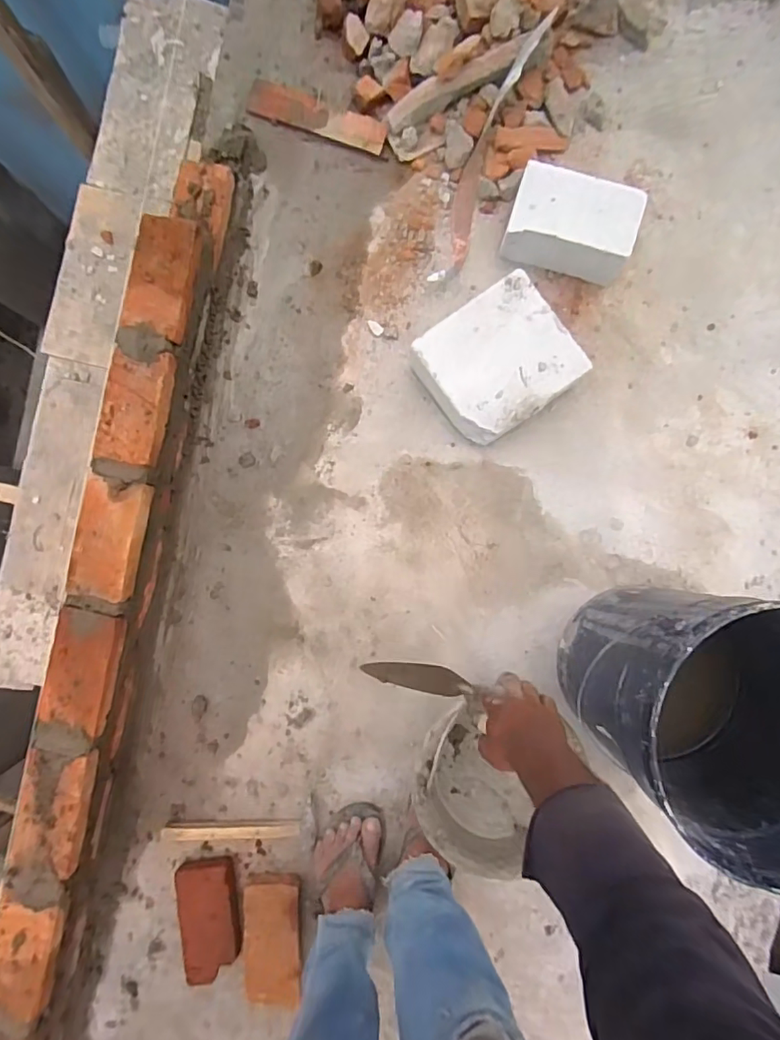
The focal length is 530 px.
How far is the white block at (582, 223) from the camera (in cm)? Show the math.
Edges: (512, 207), (635, 243)
True span ≈ 21.7 cm
Apparent span = sqrt((635 - 512)^2 + (243 - 207)^2) = 128 px
Distance from the camera = focal length * true span / apparent span = 530 * 21.7 / 128 = 89.9 cm
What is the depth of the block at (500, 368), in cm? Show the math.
Edges: (436, 404), (557, 317)
True span ≈ 25.0 cm
Apparent span = sqrt((557 - 436)^2 + (404 - 317)^2) = 149 px
Distance from the camera = focal length * true span / apparent span = 530 * 25.0 / 149 = 88.9 cm
